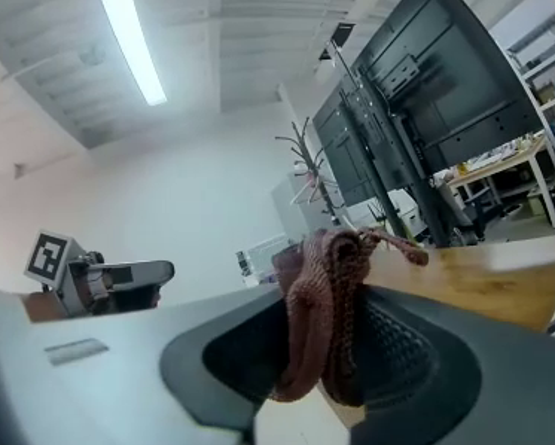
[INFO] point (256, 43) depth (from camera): 1.9 m
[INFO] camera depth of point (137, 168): 2.5 m
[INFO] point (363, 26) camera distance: 1.8 m
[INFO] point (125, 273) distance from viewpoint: 0.3 m
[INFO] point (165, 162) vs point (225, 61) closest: Point (225, 61)
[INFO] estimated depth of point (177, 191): 2.5 m
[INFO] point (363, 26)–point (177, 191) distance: 2.9 m
